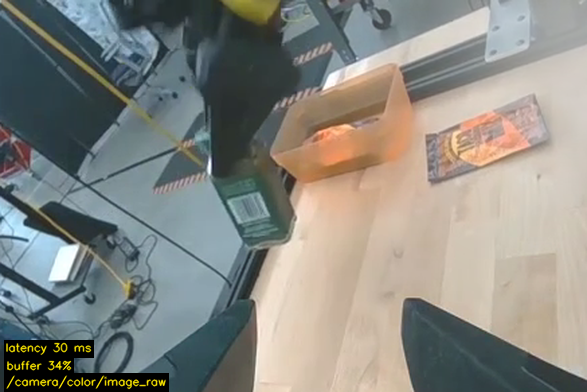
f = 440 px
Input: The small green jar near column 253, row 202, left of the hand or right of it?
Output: In the photo, the small green jar near column 253, row 202 is found to the left of the gripper.
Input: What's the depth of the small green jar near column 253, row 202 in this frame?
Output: The small green jar near column 253, row 202 lies at roughly 34.1 centimeters from the camera.
